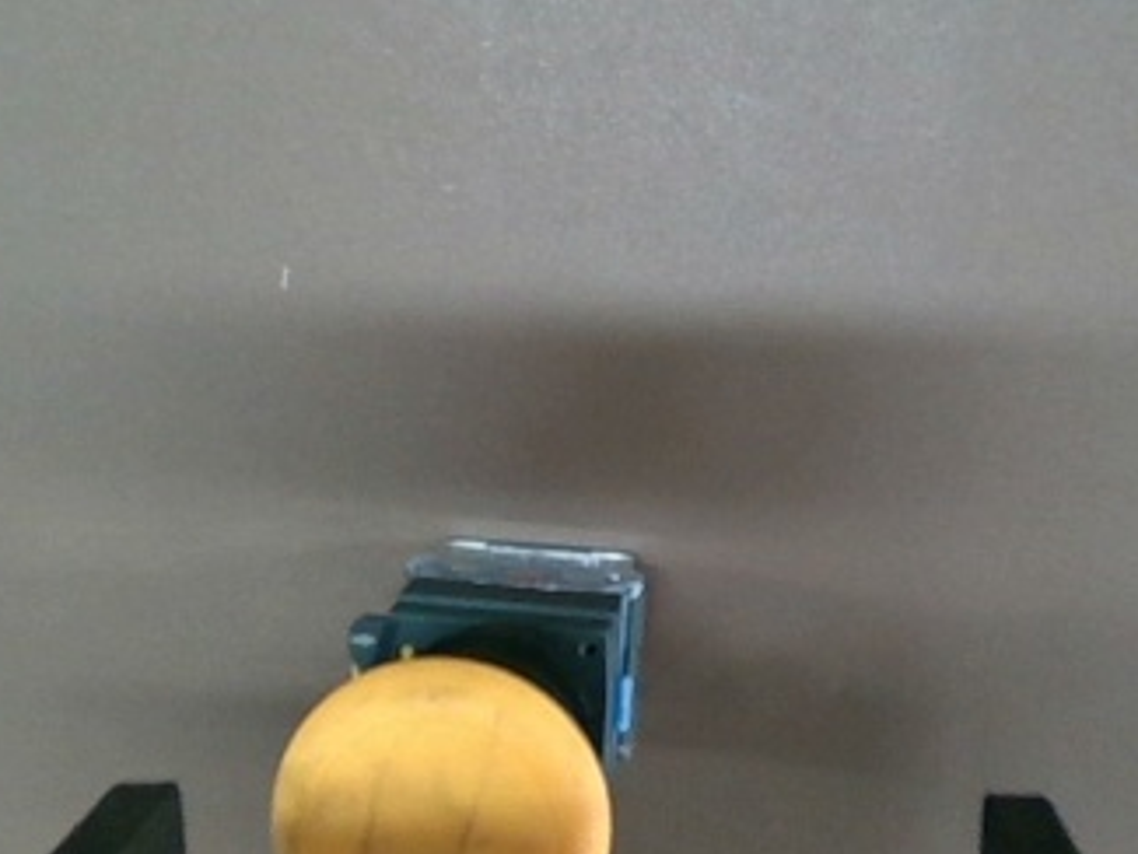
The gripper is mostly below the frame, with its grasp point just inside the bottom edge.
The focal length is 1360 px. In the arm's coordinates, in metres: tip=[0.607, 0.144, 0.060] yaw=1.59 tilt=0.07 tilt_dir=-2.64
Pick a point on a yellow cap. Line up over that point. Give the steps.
Yellow cap: at (439, 820)
Spot straight below the gripper: (595, 827)
Gap right in the image ~ -0.016 m
Gap up in the image ~ 0.005 m
Image right, in the arm's axes = (cos(yaw), sin(yaw)) = (cos(1.59), sin(1.59)) = (-0.019, 1.000)
Image up, in the arm's axes = (-sin(yaw), cos(yaw)) = (-1.000, -0.019)
Move = gap right * image right + gap up * image up = -0.016 * (-0.019, 1.000) + 0.005 * (-1.000, -0.019) = (-0.005, -0.016) m
New position = tip + move = (0.607, 0.144) + (-0.005, -0.016) = (0.602, 0.128) m
Distance to move = sqrt((-0.005)**2 + (-0.016)**2) = 0.017 m
Already lined up (within 0.02 m)? 0.017 < 0.02, so yes
